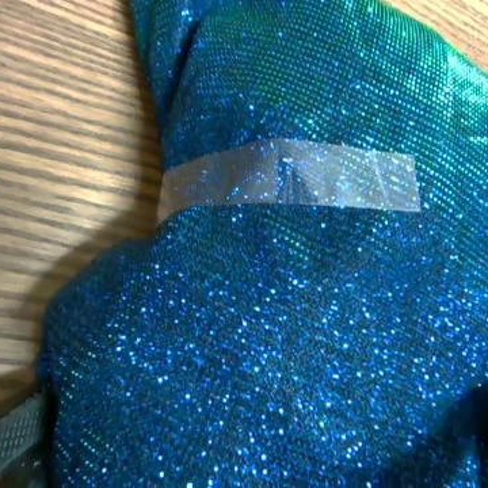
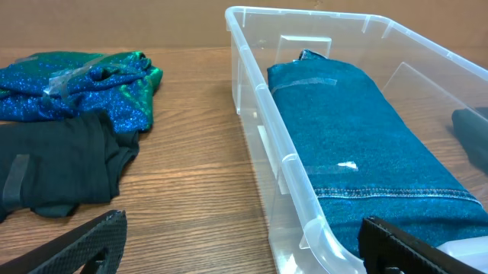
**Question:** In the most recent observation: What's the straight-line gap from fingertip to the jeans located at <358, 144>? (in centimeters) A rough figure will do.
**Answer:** 22

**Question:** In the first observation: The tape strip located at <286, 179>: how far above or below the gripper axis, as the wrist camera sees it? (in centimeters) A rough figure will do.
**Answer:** 4 up

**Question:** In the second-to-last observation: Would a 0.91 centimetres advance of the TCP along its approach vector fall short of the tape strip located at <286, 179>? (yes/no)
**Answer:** yes

